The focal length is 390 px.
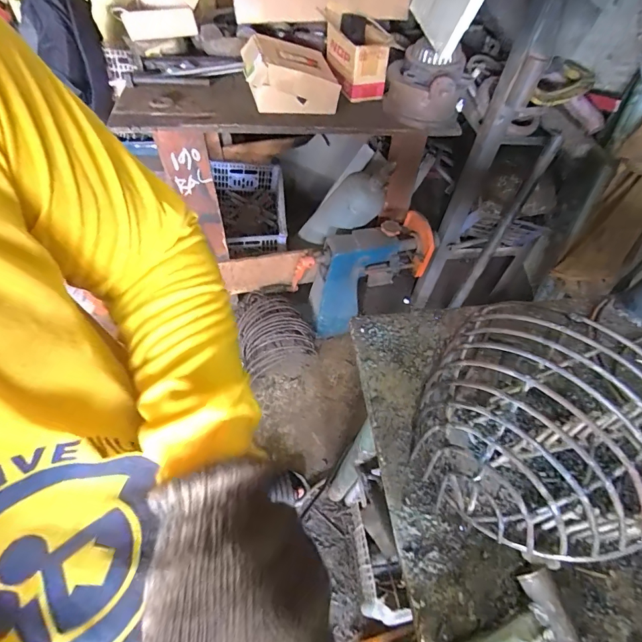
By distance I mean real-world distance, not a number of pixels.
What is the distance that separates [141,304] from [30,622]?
0.175 metres

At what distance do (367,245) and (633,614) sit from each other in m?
1.036

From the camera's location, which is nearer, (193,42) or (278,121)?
(278,121)

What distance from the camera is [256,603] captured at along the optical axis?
0.651 feet

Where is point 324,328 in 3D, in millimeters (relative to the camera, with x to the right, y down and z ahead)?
(24, 20, 1499)

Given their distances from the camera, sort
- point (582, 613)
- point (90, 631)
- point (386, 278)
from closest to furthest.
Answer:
point (90, 631)
point (582, 613)
point (386, 278)

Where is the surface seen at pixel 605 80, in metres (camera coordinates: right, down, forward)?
(0.949, -0.802, 1.153)

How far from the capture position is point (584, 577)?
374 mm

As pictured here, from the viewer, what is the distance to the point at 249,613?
196 millimetres

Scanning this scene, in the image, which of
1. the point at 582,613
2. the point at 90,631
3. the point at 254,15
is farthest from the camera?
the point at 254,15

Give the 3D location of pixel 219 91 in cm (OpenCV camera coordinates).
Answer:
(-28.3, -65.5, 107.3)

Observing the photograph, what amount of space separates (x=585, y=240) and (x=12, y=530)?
131.2 cm

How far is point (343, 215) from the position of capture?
1288 mm

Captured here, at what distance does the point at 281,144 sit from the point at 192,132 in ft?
2.760

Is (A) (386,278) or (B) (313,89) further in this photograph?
(A) (386,278)

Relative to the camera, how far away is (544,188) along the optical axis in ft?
3.904

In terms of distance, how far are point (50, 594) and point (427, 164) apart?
149.3 centimetres

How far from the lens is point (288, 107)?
0.963m

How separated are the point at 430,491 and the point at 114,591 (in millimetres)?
280

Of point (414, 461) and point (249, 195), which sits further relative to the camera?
point (249, 195)

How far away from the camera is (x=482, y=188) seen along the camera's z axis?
132.8cm

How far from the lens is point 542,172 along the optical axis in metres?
1.113

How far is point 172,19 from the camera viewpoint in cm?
117.6
